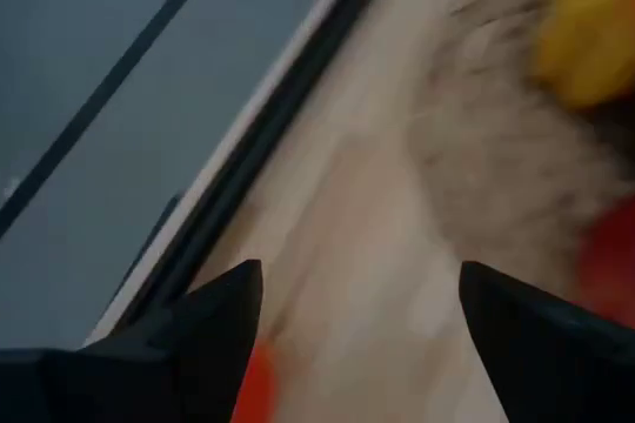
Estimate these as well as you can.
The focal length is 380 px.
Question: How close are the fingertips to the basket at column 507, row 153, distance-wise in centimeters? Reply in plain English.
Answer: approx 19 centimeters

